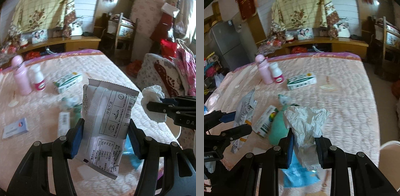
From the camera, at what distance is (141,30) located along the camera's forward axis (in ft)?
3.850

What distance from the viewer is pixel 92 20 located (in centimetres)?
121.0

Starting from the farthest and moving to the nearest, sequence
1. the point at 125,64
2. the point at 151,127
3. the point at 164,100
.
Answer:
1. the point at 125,64
2. the point at 151,127
3. the point at 164,100

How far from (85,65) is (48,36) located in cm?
126.2

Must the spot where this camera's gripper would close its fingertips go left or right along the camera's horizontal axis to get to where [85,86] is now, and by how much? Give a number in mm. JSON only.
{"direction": "left", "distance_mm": 27}

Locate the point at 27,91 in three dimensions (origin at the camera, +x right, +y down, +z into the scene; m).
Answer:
(-0.297, -0.026, 0.306)

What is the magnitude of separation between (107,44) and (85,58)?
1070 millimetres

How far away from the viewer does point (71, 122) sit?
23.1 centimetres

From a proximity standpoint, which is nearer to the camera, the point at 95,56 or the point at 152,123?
the point at 152,123

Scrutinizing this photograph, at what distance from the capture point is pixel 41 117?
0.263 metres

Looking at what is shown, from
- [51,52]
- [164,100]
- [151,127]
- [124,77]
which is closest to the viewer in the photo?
[164,100]

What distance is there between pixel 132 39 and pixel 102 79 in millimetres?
1342

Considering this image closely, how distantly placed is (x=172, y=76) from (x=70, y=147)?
914 millimetres

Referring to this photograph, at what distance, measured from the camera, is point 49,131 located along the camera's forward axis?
0.238m

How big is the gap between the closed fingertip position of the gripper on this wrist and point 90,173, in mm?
136

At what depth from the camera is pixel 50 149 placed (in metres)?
0.066

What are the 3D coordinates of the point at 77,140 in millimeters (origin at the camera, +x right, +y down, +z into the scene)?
(-21, 42, 84)

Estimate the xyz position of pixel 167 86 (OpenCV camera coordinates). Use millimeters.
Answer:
(621, -106, 666)

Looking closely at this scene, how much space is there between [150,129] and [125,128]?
244 mm

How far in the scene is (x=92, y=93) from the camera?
117 mm

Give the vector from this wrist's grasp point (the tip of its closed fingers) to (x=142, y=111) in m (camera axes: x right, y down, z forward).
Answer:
(0.162, 0.015, 0.202)

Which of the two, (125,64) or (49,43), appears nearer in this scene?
(49,43)

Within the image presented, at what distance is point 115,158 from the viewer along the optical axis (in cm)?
9.3

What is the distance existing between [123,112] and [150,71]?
963mm

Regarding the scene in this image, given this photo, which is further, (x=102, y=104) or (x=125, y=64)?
(x=125, y=64)

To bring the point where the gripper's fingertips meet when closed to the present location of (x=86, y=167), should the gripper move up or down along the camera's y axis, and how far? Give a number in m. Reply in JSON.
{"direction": "down", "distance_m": 0.117}

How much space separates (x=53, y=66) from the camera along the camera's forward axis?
18.65 inches
